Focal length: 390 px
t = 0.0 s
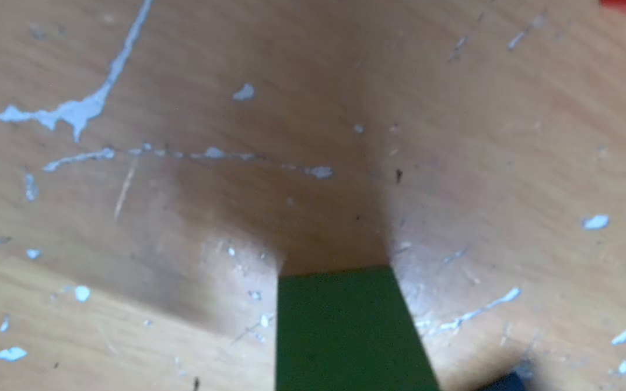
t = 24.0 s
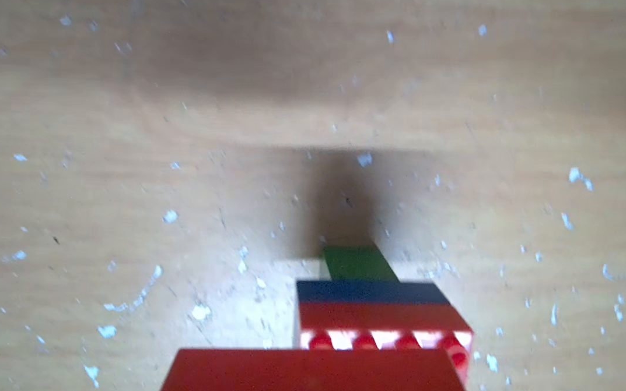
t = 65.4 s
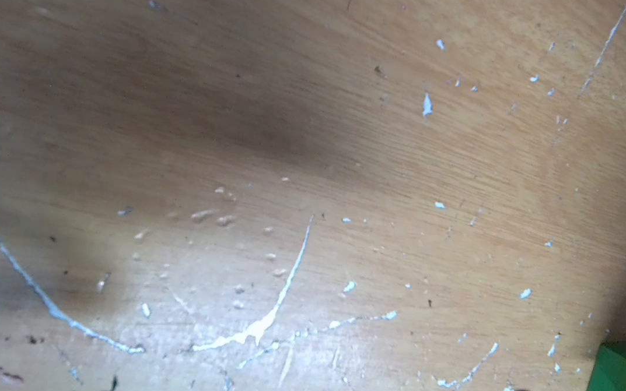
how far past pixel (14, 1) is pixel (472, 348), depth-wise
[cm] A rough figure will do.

Close to 9 cm.

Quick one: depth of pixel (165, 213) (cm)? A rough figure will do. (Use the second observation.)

20 cm, roughly.

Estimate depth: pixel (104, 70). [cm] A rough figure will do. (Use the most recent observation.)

It's roughly 11 cm from the lens.

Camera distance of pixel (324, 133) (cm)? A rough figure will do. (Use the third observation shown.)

Estimated at 14 cm.

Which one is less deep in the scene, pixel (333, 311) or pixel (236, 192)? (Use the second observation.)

Pixel (333, 311) is closer to the camera.

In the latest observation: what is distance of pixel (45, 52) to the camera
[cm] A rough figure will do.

The camera is 10 cm from pixel (45, 52).

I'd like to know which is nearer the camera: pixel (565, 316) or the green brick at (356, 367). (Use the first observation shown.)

The green brick at (356, 367).

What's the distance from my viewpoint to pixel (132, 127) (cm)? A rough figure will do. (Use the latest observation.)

Pixel (132, 127) sits about 11 cm away.

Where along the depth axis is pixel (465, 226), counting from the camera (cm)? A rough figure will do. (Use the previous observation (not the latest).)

The depth is 22 cm.

